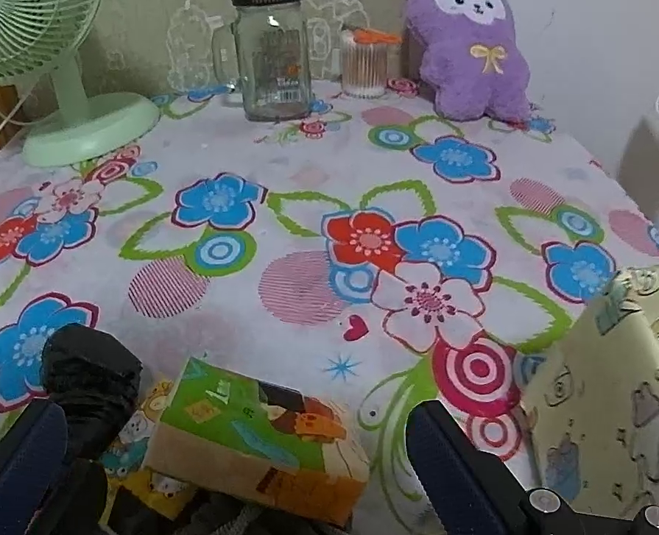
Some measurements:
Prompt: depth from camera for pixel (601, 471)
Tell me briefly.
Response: About 12.7 cm.

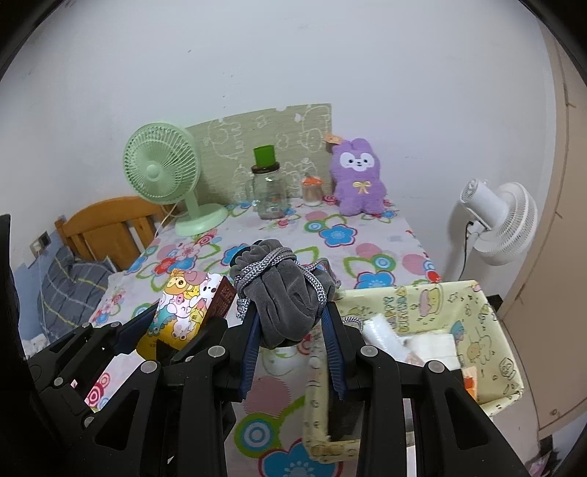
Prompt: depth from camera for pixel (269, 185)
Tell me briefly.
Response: About 53.8 cm.

